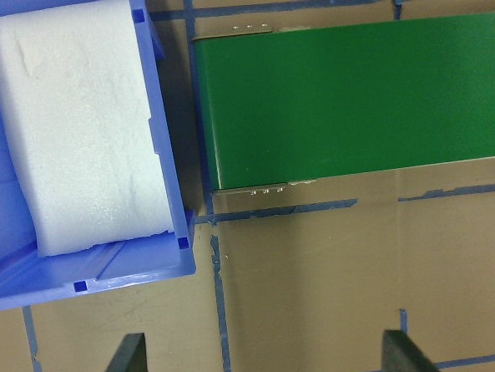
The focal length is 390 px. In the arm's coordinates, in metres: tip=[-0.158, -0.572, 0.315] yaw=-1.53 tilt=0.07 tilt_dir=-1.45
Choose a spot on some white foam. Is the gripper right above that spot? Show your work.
White foam: pixel (64, 64)
Where the gripper would land: (224, 221)
Gap right in the image ≈ -0.168 m
Gap up in the image ≈ 0.180 m
Image right, in the arm's axes = (cos(yaw), sin(yaw)) = (cos(-1.53), sin(-1.53)) = (0.041, -0.999)
Image up, in the arm's axes = (-sin(yaw), cos(yaw)) = (0.999, 0.041)
Move = gap right · image right + gap up · image up = -0.168 · (0.041, -0.999) + 0.180 · (0.999, 0.041) = (0.173, 0.175) m
Goal = tip + move = (-0.158, -0.572) + (0.173, 0.175) = (0.015, -0.397) m
Distance to move = √(0.173² + 0.175²) = 0.246 m
Lined up (within 0.02 m)? 0.246 ≥ 0.02, so no
